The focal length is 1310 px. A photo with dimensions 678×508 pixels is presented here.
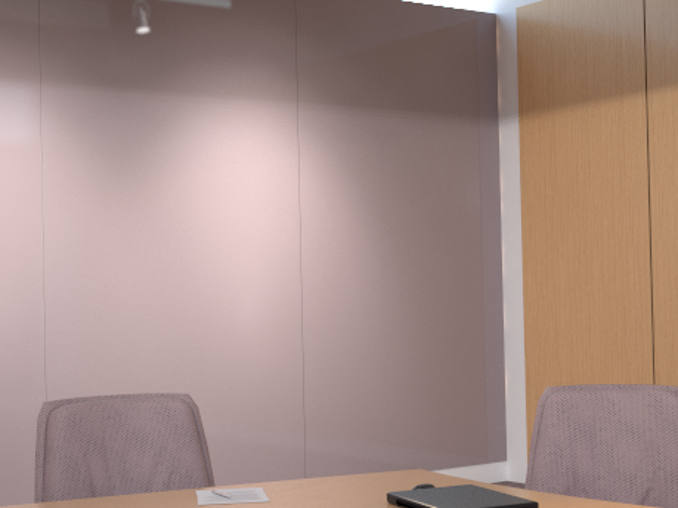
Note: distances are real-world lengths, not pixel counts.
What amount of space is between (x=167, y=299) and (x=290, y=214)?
3.02 feet

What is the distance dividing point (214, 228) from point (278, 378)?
3.09ft

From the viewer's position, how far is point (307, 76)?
25.2 ft

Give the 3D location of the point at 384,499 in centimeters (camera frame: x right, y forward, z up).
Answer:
(11, 311, -59)

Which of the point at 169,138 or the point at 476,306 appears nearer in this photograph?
the point at 169,138

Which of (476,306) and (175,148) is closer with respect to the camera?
(175,148)

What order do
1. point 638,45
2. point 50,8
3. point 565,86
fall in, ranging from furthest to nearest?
point 565,86
point 638,45
point 50,8

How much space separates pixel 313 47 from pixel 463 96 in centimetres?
115

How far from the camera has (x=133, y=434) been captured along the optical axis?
3.89 m

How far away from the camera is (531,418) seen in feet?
27.0

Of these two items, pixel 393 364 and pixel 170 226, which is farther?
pixel 393 364

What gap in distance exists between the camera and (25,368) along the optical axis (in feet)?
21.8

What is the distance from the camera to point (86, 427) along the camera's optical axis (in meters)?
3.83

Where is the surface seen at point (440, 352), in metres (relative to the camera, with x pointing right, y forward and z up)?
(0.64, 8.16, -0.61)

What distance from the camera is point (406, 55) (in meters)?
8.09

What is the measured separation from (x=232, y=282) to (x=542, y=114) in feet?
7.51

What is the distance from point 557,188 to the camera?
8049 mm

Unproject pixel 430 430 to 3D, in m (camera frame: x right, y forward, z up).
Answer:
(0.57, 8.09, -1.09)

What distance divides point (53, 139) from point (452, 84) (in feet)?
8.87

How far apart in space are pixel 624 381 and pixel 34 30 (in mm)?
3820

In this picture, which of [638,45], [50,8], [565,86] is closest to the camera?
[50,8]

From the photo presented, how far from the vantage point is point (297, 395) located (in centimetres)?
755

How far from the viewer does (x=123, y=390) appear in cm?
694
